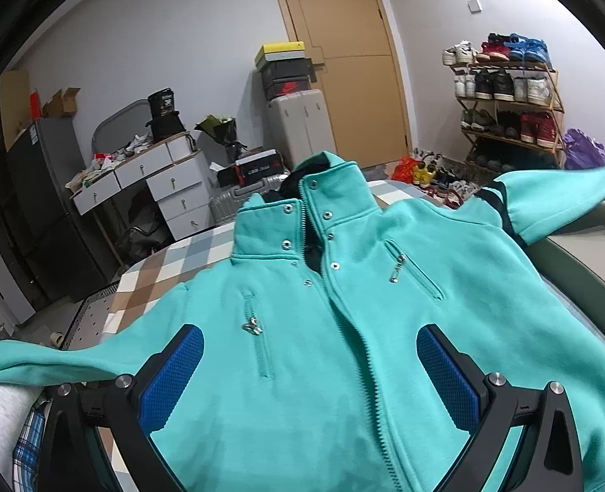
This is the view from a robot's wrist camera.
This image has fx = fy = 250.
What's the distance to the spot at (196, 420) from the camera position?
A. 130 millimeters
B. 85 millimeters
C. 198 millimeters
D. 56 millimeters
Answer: C
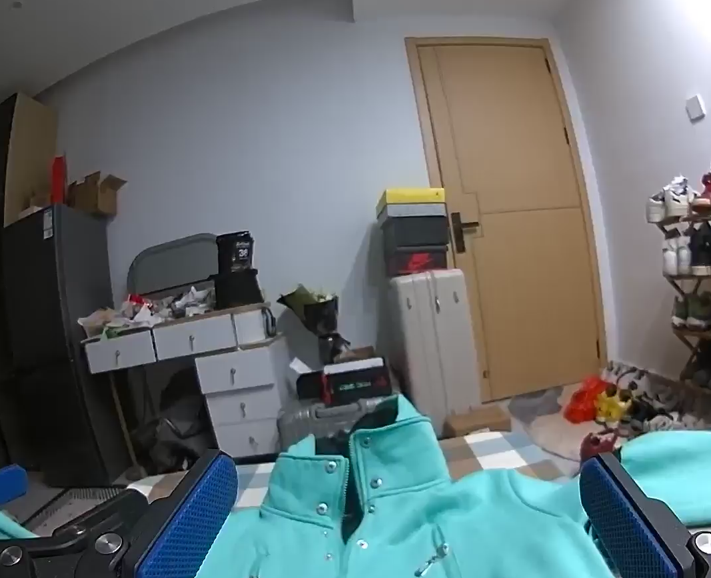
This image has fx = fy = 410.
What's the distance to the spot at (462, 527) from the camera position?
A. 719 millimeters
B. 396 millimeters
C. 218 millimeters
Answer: B
